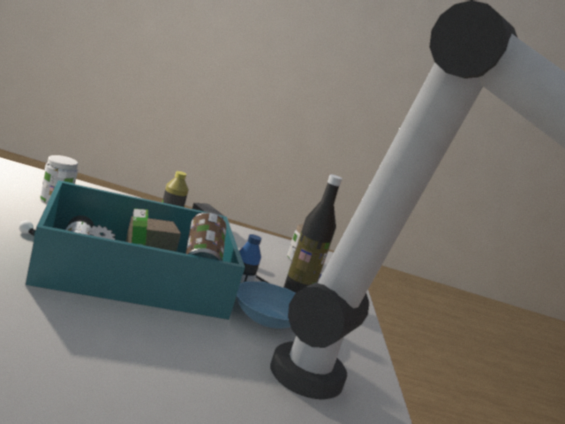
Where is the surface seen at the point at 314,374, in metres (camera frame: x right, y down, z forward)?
(0.057, 0.285, 1.090)

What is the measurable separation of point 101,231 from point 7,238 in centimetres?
20.0

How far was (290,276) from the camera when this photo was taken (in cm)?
147.5

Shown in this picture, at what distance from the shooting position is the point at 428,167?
97.0 cm

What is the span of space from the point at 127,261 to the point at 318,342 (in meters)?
0.398

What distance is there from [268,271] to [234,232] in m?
0.250

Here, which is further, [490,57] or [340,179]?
[340,179]

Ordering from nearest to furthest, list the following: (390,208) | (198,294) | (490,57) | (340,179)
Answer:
(490,57) → (390,208) → (198,294) → (340,179)

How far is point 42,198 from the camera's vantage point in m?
1.567

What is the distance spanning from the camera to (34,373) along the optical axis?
0.916 meters

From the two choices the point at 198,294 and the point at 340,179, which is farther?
the point at 340,179

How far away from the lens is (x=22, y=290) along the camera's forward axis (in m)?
1.131

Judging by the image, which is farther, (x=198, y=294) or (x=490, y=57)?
(x=198, y=294)

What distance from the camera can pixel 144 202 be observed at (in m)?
1.441

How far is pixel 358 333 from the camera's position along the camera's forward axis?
1389 mm

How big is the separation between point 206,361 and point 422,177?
1.605 ft

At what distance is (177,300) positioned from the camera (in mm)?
1224

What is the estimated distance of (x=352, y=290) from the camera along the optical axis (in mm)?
1043

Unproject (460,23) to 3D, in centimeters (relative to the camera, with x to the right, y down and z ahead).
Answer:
(25.4, -26.9, 88.9)

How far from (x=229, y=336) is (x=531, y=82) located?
700 mm

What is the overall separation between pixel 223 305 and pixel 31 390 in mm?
448

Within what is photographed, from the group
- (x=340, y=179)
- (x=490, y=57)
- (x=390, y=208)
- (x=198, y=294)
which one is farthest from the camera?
(x=340, y=179)

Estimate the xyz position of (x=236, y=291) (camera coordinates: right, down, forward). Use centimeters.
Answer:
(-9.3, 15.9, 124.3)
